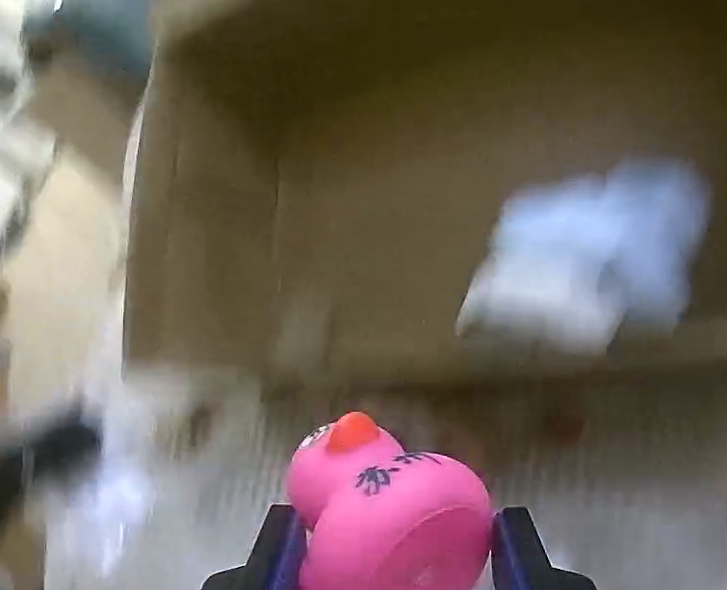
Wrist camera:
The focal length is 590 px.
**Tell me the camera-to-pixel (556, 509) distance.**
210 mm

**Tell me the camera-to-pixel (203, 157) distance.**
311 mm

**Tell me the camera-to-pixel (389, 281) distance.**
307 mm

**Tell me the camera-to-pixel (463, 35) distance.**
291 mm

